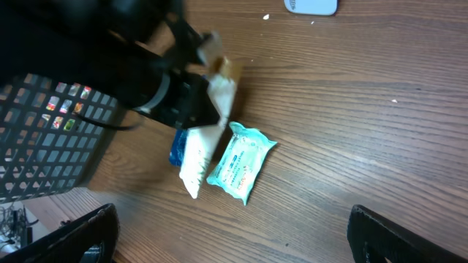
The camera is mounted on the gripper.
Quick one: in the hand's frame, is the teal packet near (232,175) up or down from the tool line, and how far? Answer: down: 162 mm
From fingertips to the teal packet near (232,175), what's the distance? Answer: 304 mm
